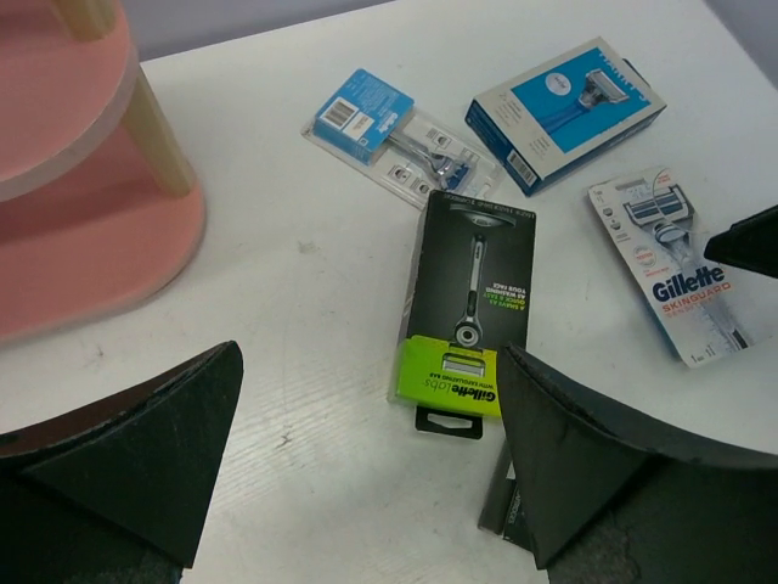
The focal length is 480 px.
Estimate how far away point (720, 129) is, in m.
0.556
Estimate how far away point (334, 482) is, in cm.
38.1
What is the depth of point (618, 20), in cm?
59.5
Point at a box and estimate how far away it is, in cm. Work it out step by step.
Position in the image: (552, 118)
Edge pixels: (538, 67), (592, 157)
Size in pixels = √((592 − 538)² + (157 − 67)²) = 105 px
True size ≈ 11.3 cm
Depth = focal length × true size ÷ size in pixels = 480 × 11.3 ÷ 105 = 51.7 cm
